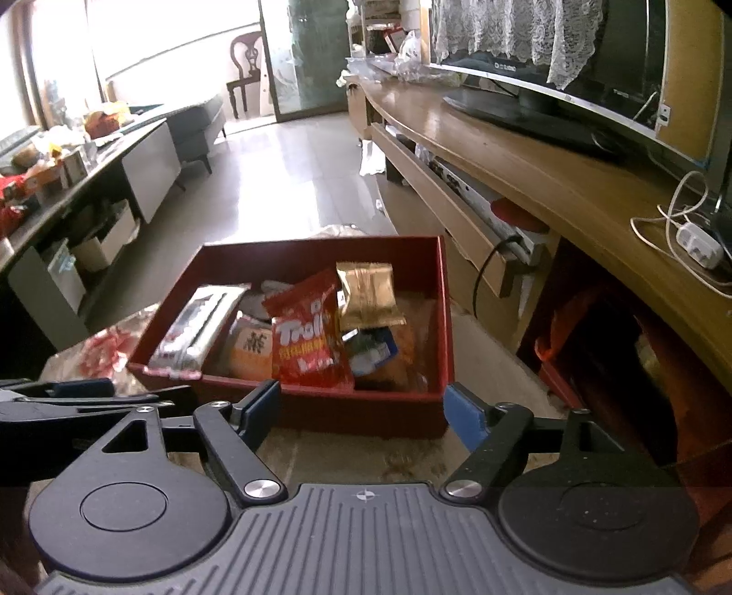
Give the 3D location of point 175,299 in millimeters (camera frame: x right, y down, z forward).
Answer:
(-202, -12, 324)

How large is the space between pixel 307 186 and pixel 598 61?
46.04 inches

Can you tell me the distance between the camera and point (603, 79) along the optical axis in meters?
0.323

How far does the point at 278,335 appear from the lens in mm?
268

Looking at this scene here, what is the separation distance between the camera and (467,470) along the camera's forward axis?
0.206 ft

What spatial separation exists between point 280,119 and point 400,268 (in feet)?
8.105

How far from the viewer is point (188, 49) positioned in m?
2.344

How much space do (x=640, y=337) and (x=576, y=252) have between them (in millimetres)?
136

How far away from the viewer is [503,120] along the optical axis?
0.503 metres

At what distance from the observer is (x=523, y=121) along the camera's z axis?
0.504 m

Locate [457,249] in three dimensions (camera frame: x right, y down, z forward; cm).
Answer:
(19.2, -12.8, 69.3)

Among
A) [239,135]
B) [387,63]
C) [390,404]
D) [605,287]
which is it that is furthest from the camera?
[239,135]

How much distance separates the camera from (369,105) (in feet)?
3.746

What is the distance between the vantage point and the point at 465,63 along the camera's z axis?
63.5cm

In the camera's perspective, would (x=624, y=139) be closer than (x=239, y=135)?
Yes

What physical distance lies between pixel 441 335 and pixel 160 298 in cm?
89.5

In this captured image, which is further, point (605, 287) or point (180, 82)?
point (180, 82)

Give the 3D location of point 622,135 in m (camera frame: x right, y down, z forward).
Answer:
(0.520, -0.353, 0.477)

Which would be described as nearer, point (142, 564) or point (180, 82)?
point (142, 564)

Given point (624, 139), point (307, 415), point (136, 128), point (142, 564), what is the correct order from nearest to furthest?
1. point (142, 564)
2. point (307, 415)
3. point (624, 139)
4. point (136, 128)

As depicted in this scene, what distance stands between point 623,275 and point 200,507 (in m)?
0.309

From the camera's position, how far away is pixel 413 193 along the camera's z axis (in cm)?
88.2

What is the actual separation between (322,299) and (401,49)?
40.59 inches
